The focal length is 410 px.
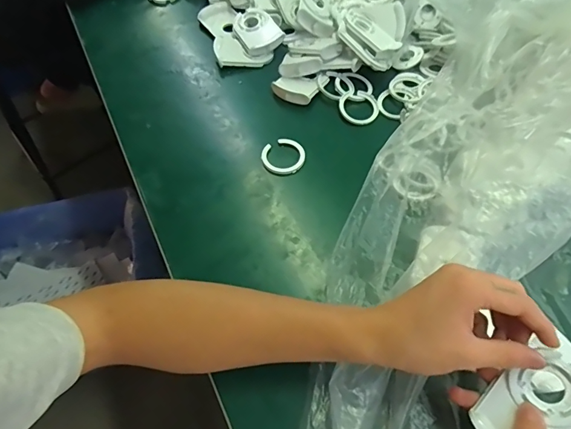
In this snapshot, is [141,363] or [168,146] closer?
[141,363]

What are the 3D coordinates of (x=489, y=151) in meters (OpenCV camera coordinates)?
(0.208, -0.064, 0.420)

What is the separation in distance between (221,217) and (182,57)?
0.298m

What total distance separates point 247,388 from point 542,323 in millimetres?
232

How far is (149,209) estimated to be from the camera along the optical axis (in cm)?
45.9

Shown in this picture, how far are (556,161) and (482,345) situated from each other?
0.622 feet

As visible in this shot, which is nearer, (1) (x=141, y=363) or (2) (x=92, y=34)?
(1) (x=141, y=363)

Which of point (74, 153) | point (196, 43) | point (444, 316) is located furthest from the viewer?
point (74, 153)

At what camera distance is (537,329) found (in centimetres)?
29.4

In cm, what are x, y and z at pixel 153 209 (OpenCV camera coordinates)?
(-14.6, -0.5, 45.7)

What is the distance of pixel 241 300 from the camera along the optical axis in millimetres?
329

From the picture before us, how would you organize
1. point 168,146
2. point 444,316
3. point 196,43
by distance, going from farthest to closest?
point 196,43
point 168,146
point 444,316

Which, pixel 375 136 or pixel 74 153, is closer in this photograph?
pixel 375 136

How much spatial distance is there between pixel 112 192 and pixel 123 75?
0.695m

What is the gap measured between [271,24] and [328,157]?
24.6 centimetres

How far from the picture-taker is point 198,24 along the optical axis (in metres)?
0.672

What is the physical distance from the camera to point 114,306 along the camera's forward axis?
33.3 cm

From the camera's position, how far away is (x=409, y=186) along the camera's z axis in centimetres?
43.5

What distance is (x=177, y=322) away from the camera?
1.057 ft

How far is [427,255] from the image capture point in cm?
37.9

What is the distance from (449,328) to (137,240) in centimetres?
101.3

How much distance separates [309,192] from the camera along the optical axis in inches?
18.70

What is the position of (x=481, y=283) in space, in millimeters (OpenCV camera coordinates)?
(140, 49, 294)
